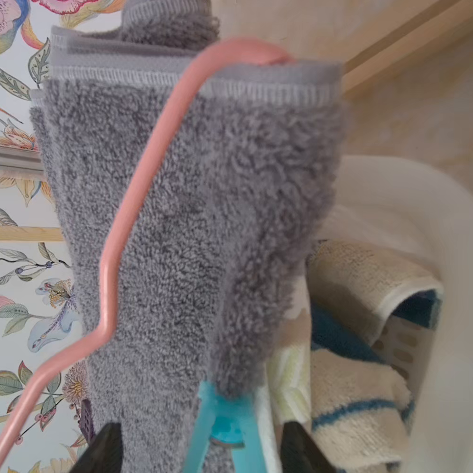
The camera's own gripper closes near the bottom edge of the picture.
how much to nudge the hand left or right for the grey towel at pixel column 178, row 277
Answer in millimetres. 9 millimetres to the left.
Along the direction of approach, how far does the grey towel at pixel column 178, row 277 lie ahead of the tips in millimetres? Roughly 32 millimetres.
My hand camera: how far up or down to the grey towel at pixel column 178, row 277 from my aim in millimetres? 36 millimetres up.
